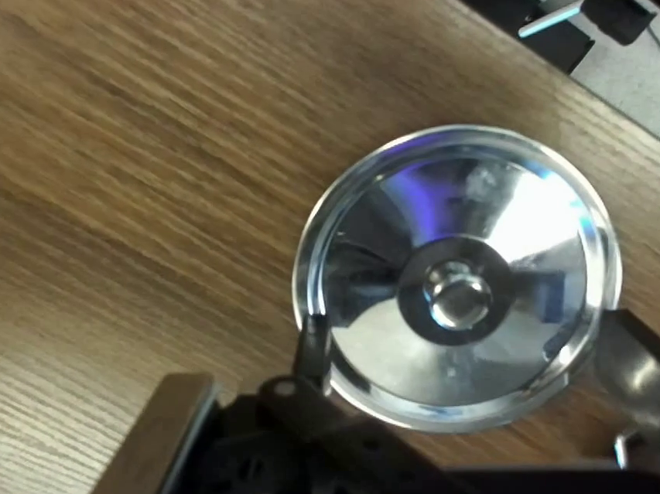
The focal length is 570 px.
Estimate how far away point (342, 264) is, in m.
0.166
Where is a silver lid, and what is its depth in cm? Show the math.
Location: (454, 369)
Edges: (419, 132), (493, 426)
Size in the image = sqrt((493 - 419)**2 + (426 - 132)**2) = 303 px
Real size ~ 9.4 cm
Distance = focal length * real size / size in the image = 570 * 9.4 / 303 = 17.7 cm
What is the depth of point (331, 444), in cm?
9.2
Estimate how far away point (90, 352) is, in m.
0.180
